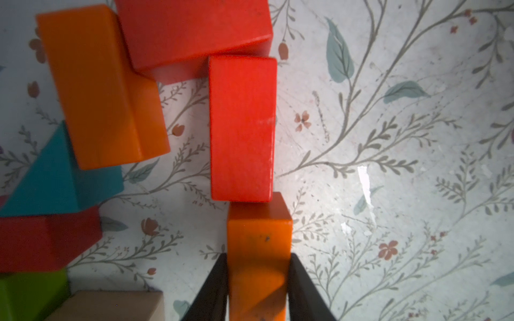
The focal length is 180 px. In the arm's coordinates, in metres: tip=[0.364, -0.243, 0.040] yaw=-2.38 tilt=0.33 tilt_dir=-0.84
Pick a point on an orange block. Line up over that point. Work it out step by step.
Orange block: at (258, 236)
Going straight down, the gripper lands at: (257, 261)
Offset right in the image ≈ 0.001 m
Offset up in the image ≈ 0.020 m
Image right, in the arm's axes = (cos(yaw), sin(yaw)) = (cos(-2.38), sin(-2.38)) = (-0.724, -0.690)
Image up, in the arm's axes = (-sin(yaw), cos(yaw)) = (0.690, -0.724)
Move = offset right * image right + offset up * image up = 0.001 * (-0.724, -0.690) + 0.020 * (0.690, -0.724) = (0.013, -0.015) m
Goal = tip + move = (0.364, -0.243) + (0.013, -0.015) = (0.377, -0.258) m
Length of the move = sqrt(0.013^2 + (-0.015)^2) = 0.01985 m
Lined up to begin with (within 0.02 m)? 0.01985 < 0.02, so yes
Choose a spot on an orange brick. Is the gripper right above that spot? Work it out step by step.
Orange brick: at (103, 92)
Going straight down, the gripper lands at: (257, 261)
Offset right in the image ≈ -0.063 m
Offset up in the image ≈ 0.078 m
Image right, in the arm's axes = (cos(yaw), sin(yaw)) = (cos(-2.38), sin(-2.38)) = (-0.724, -0.690)
Image up, in the arm's axes = (-sin(yaw), cos(yaw)) = (0.690, -0.724)
Move = offset right * image right + offset up * image up = -0.063 * (-0.724, -0.690) + 0.078 * (0.690, -0.724) = (0.099, -0.013) m
Goal = tip + move = (0.364, -0.243) + (0.099, -0.013) = (0.463, -0.256) m
Length of the move = sqrt(0.099^2 + (-0.013)^2) = 0.100 m
Lined up (within 0.02 m)? 0.100 >= 0.02, so no
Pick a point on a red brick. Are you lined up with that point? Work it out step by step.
Red brick: at (241, 128)
Going straight down, the gripper lands at: (257, 261)
Offset right in the image ≈ -0.006 m
Offset up in the image ≈ 0.064 m
Image right, in the arm's axes = (cos(yaw), sin(yaw)) = (cos(-2.38), sin(-2.38)) = (-0.724, -0.690)
Image up, in the arm's axes = (-sin(yaw), cos(yaw)) = (0.690, -0.724)
Move = offset right * image right + offset up * image up = -0.006 * (-0.724, -0.690) + 0.064 * (0.690, -0.724) = (0.049, -0.042) m
Goal = tip + move = (0.364, -0.243) + (0.049, -0.042) = (0.413, -0.285) m
Length of the move = sqrt(0.049^2 + (-0.042)^2) = 0.065 m
Lined up (within 0.02 m)? 0.065 >= 0.02, so no
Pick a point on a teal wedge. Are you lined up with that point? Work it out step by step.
Teal wedge: at (55, 177)
Going straight down, the gripper lands at: (257, 261)
Offset right in the image ≈ -0.090 m
Offset up in the image ≈ 0.045 m
Image right, in the arm's axes = (cos(yaw), sin(yaw)) = (cos(-2.38), sin(-2.38)) = (-0.724, -0.690)
Image up, in the arm's axes = (-sin(yaw), cos(yaw)) = (0.690, -0.724)
Move = offset right * image right + offset up * image up = -0.090 * (-0.724, -0.690) + 0.045 * (0.690, -0.724) = (0.096, 0.030) m
Goal = tip + move = (0.364, -0.243) + (0.096, 0.030) = (0.460, -0.213) m
Length of the move = sqrt(0.096^2 + 0.030^2) = 0.101 m
Lined up (within 0.02 m)? 0.101 >= 0.02, so no
